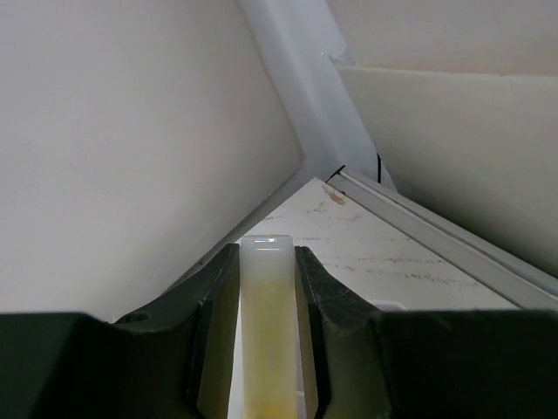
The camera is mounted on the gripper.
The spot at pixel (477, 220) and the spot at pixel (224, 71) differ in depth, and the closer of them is the spot at pixel (477, 220).
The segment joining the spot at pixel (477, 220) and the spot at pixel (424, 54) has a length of 18.6 cm.
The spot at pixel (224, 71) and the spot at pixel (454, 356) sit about 45.5 cm from each other.
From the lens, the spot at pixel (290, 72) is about 49.3 cm away.
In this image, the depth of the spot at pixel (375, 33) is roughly 32.2 cm.
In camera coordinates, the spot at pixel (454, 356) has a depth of 3.1 cm.
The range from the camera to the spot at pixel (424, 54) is 28.2 cm.
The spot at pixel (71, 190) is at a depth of 38.5 cm.
